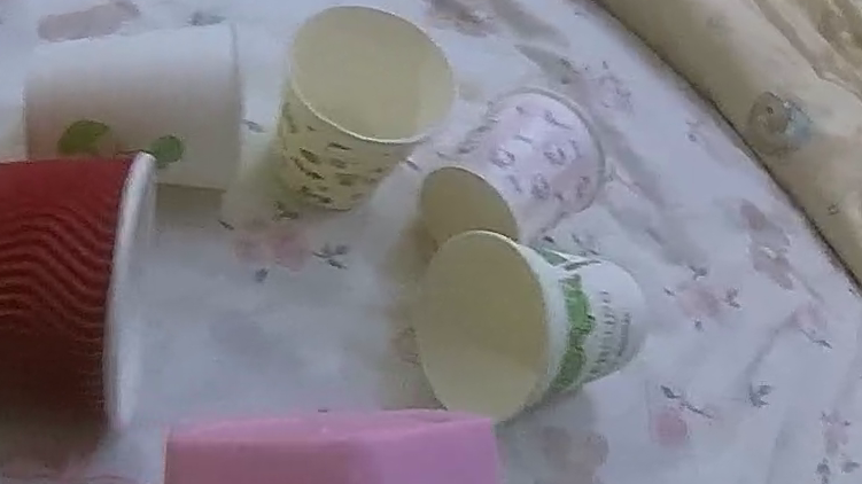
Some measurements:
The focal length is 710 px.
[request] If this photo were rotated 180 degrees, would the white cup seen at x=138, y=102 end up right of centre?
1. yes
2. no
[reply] 1.
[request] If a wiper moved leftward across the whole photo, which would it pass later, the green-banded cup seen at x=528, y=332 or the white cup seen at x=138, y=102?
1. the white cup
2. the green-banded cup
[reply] 1.
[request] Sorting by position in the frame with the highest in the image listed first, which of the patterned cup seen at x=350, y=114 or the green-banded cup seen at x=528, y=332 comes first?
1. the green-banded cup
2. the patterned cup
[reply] 2.
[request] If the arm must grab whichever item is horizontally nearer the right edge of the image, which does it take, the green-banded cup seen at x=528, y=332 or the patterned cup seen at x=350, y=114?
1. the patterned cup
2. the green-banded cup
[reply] 2.
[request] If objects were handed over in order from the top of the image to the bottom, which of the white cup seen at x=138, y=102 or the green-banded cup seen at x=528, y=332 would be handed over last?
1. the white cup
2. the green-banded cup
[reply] 2.
